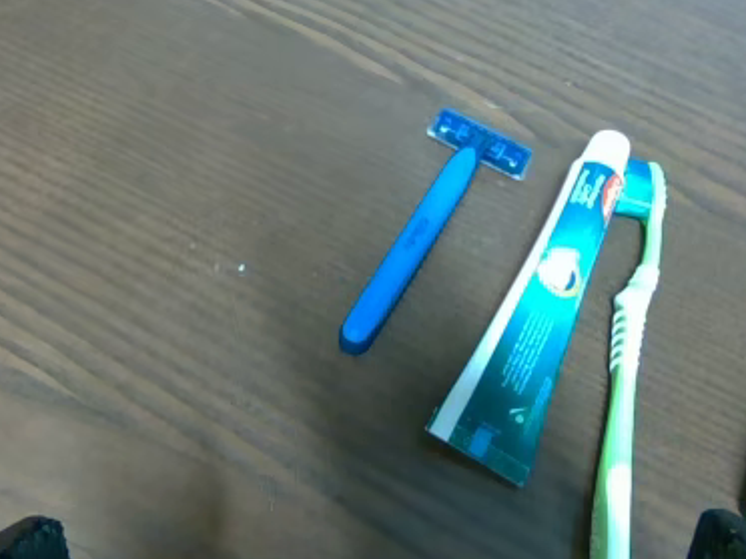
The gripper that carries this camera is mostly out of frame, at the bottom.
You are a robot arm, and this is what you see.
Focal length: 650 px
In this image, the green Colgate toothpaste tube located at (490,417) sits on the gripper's right.
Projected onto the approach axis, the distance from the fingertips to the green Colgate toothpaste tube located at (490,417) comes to 3.7 inches.
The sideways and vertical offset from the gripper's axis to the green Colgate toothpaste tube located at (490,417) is 1.5 inches right and 1.7 inches down.
